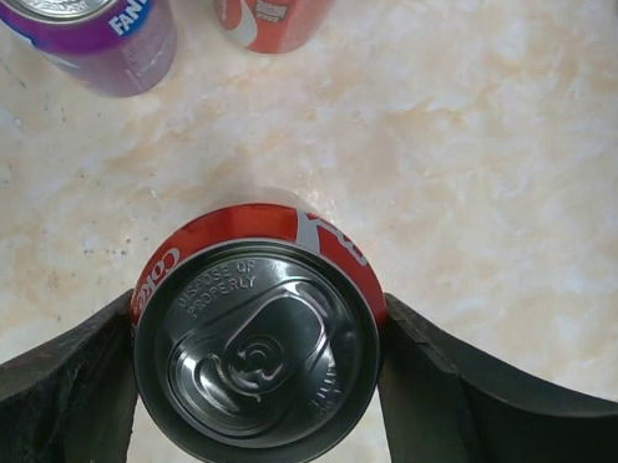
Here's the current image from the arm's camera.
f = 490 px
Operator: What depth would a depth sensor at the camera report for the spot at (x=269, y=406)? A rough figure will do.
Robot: 11 centimetres
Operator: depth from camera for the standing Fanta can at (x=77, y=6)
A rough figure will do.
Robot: 16 centimetres
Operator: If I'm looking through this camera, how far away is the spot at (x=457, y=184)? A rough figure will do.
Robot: 31 centimetres
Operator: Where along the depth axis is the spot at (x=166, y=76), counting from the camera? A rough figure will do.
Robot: 28 centimetres
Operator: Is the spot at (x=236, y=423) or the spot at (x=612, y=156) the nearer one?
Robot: The spot at (x=236, y=423)
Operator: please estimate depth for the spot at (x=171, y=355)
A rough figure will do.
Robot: 11 centimetres
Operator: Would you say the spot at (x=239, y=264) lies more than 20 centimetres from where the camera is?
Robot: No
